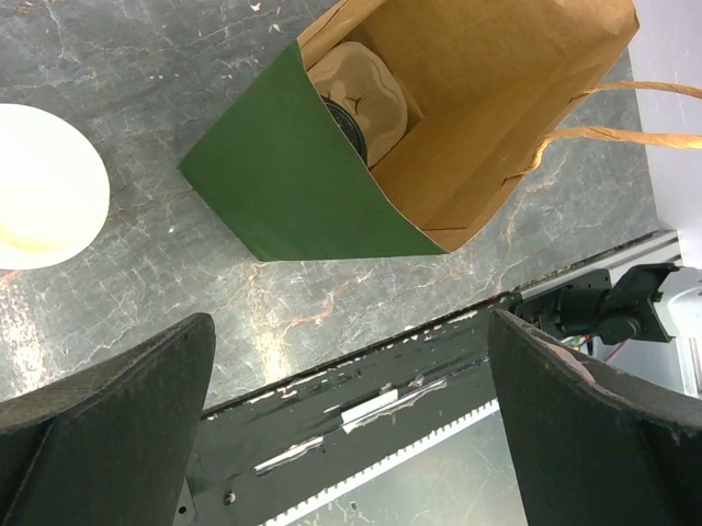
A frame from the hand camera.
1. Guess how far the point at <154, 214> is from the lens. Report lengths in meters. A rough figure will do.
0.40 m
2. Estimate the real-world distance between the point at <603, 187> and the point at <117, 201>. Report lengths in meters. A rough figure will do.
0.64 m
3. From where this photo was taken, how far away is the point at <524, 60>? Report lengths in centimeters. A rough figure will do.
35 cm
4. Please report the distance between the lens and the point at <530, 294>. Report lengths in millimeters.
610 mm
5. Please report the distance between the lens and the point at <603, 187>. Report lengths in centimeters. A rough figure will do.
69 cm
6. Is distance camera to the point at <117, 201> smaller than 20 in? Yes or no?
yes
